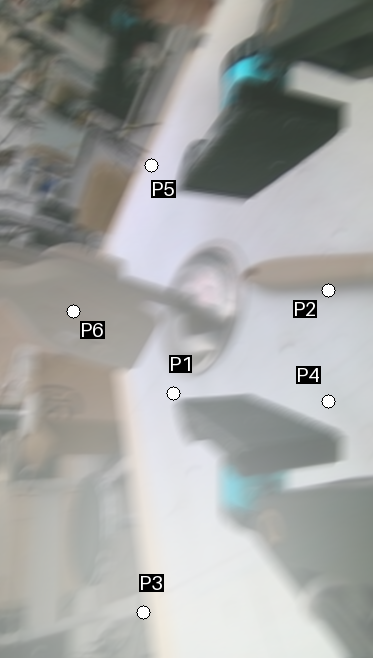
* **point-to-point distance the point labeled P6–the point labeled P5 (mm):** 421
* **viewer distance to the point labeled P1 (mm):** 382
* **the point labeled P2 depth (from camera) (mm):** 235
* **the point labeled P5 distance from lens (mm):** 583
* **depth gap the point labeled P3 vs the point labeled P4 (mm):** 1148
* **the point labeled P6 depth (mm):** 260
